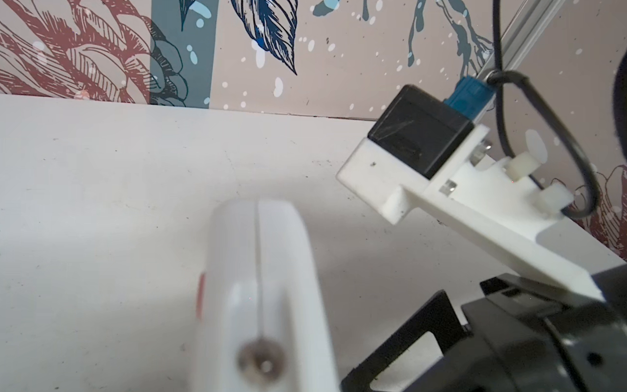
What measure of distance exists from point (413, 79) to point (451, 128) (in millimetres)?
592

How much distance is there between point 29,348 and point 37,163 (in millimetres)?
174

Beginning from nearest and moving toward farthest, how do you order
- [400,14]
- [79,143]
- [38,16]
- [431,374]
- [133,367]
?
[431,374], [133,367], [79,143], [38,16], [400,14]

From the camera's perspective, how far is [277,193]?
36.8 centimetres

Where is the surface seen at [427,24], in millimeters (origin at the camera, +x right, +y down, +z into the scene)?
(183, -268, 626)

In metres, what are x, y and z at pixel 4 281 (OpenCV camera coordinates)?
(-0.203, 0.052, 0.181)

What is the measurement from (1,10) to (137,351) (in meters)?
0.375

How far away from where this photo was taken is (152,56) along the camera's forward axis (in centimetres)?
41.5

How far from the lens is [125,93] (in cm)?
41.8

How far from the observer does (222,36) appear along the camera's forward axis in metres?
0.453

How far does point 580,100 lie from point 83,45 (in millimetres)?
769

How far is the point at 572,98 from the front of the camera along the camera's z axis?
0.666m

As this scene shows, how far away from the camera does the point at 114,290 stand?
0.208m

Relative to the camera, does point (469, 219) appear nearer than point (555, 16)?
Yes

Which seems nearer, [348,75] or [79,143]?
[79,143]

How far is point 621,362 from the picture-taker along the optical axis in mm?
85

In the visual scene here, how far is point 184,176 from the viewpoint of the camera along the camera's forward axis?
0.328 metres
